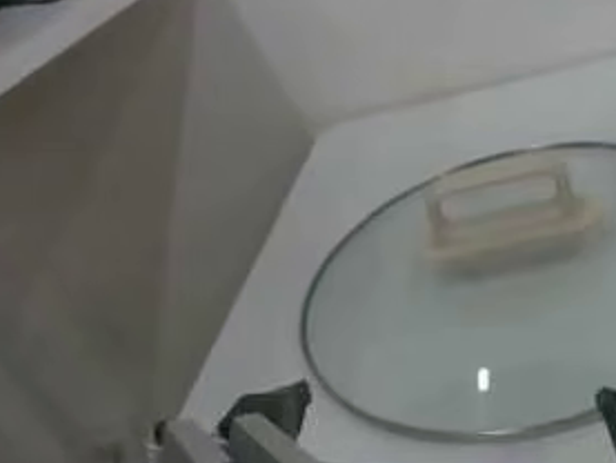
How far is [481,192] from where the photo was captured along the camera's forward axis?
442mm

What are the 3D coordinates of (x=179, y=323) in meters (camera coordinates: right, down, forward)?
(-0.161, 0.118, 0.980)

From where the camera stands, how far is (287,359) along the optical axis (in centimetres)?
45.2

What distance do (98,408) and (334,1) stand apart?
708mm

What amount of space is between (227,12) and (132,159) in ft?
0.710

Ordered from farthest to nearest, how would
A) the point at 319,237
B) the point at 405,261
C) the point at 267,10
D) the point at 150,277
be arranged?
1. the point at 150,277
2. the point at 267,10
3. the point at 319,237
4. the point at 405,261

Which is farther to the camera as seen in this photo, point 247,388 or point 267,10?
point 267,10

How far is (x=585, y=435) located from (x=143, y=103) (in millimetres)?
617

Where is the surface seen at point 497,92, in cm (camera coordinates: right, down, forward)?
(17.8, -13.1, 67.0)

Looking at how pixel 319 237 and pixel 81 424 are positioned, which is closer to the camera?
pixel 319 237

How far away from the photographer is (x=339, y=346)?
436 mm

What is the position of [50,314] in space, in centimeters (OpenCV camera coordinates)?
(-33.2, 10.9, 102.6)

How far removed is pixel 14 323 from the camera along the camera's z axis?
3.443 feet

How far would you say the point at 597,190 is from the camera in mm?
470

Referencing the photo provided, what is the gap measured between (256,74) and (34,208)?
34.5 centimetres

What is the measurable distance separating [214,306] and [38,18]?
455 mm

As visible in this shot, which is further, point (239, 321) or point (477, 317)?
point (239, 321)

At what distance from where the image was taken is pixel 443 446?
0.344 metres

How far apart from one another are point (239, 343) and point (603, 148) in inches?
11.51

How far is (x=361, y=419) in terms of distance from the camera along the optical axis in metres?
0.381

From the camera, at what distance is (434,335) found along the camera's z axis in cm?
41.1

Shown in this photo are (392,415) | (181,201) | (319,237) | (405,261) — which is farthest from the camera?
(181,201)

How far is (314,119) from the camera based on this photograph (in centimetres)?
76.5
